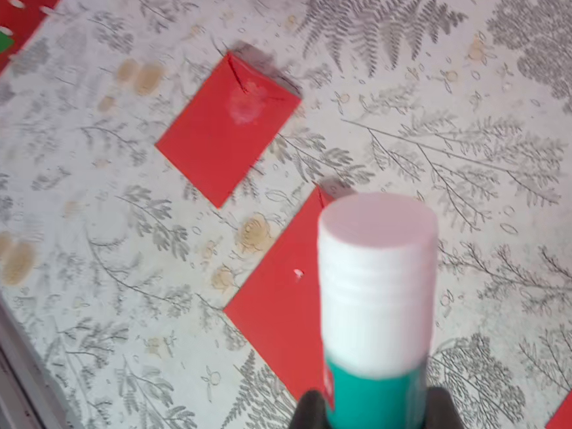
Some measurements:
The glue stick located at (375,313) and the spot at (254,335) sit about 10.7 inches from each other.
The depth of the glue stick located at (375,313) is 2.8 inches.
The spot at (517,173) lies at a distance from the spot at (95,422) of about 13.9 inches.
